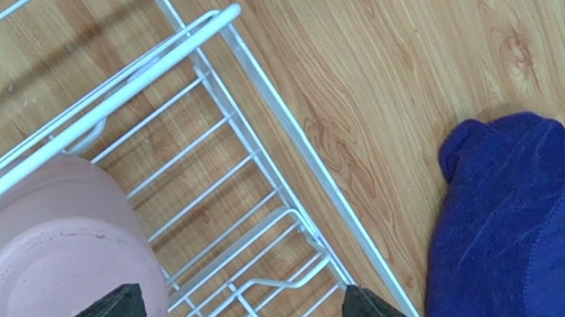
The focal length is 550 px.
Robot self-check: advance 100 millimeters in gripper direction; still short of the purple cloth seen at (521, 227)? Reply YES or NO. YES
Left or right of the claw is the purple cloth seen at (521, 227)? Right
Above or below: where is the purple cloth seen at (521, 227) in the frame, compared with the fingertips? Above
